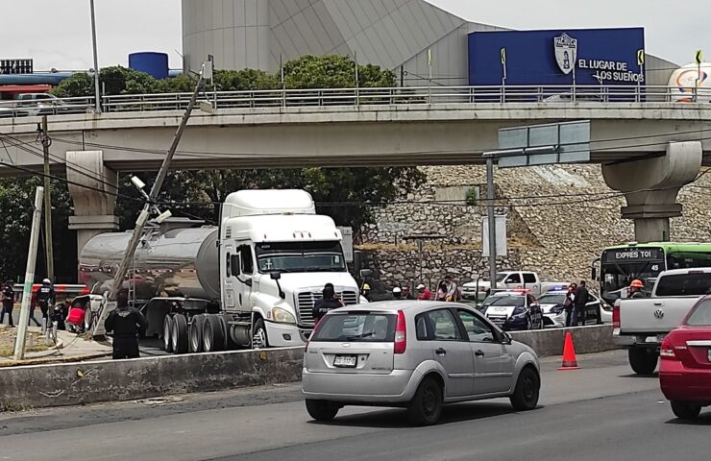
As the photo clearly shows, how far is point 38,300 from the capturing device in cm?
4428

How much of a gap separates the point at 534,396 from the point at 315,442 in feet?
14.0

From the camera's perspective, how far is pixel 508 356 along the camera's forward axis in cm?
1547

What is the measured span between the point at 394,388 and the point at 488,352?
1838 millimetres

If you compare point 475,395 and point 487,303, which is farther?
point 487,303

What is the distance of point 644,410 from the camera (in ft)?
50.7

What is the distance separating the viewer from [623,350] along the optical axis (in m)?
29.2

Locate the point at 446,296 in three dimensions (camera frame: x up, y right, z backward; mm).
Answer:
(-2258, 3115, -38188)

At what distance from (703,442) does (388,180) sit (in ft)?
168

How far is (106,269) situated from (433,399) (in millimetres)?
24516

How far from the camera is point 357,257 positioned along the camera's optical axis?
27828mm

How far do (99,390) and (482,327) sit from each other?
20.6ft

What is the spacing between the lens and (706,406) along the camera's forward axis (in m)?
14.9

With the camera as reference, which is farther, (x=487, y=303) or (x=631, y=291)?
(x=487, y=303)

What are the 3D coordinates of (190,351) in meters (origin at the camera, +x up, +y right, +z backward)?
(-3.14, -4.29, -28.97)

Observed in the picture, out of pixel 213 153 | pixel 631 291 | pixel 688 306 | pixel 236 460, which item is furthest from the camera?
pixel 213 153

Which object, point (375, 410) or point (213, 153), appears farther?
point (213, 153)

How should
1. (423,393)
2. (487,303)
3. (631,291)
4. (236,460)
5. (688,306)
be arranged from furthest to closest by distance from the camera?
(487,303) > (631,291) > (688,306) > (423,393) > (236,460)

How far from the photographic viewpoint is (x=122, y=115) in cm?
4625

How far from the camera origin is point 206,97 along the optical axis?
5034 cm

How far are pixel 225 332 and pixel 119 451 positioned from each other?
1519 centimetres

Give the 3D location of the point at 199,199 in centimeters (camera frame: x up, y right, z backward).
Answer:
(193, -964, -6875)

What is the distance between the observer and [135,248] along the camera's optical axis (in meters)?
33.3
